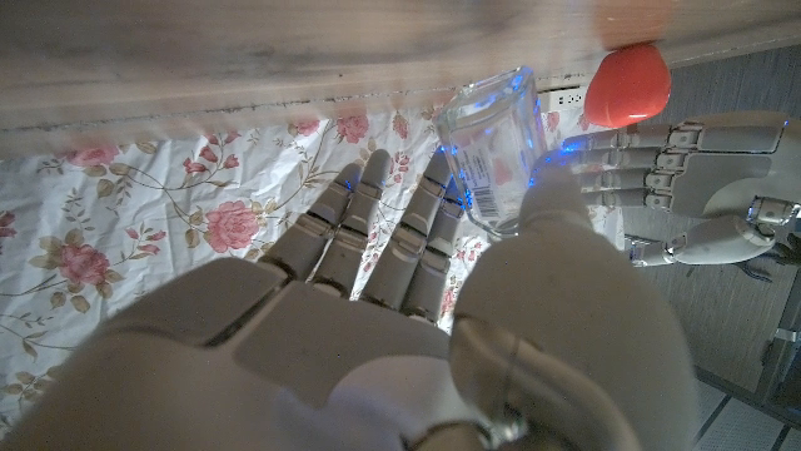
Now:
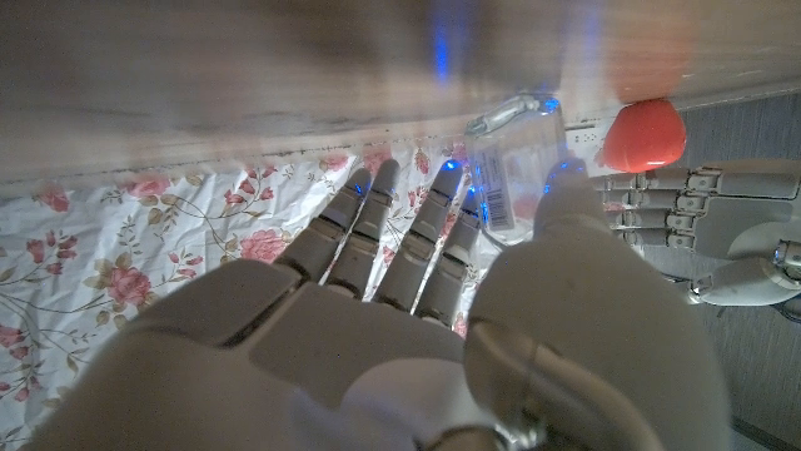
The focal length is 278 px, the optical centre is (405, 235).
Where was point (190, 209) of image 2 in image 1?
[146, 180]
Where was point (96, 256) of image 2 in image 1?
[41, 233]
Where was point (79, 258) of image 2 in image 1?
[20, 236]
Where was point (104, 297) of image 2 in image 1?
[56, 277]
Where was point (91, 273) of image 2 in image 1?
[38, 252]
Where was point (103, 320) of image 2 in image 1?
[58, 301]
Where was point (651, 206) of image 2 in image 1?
[631, 165]
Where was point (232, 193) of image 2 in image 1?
[191, 161]
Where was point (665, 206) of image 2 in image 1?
[644, 165]
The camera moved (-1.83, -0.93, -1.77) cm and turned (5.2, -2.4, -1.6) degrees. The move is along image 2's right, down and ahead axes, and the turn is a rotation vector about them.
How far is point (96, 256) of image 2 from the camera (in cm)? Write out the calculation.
Same point in image 1: (41, 233)
Lens distortion: small
With the camera's turn undone = (41, 233) rotated by (-5.2, 2.4, 1.6) degrees = (70, 248)
Shift in x = 70 − 96 = -26 px
Pixels from centre = 70 − 405 = -335 px
Depth = (focal length × move right − pixels from centre × move ahead) / shift = (278 × (-1.83) − (-335) × (-1.77)) / (-26) = (-508.74 − 592.95) / (-26) = -1101.69 / (-26) = 42.4 cm
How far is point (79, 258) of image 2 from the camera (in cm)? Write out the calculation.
Same point in image 1: (20, 236)
Lens distortion: small
With the camera's turn undone = (20, 236) rotated by (-5.2, 2.4, 1.6) degrees = (51, 251)
Shift in x = 51 − 79 = -28 px
Pixels from centre = 51 − 405 = -354 px
Depth = (focal length × move right − pixels from centre × move ahead) / shift = (278 × (-1.83) − (-354) × (-1.77)) / (-28) = (-508.74 − 626.58) / (-28) = -1135.32 / (-28) = 40.5 cm
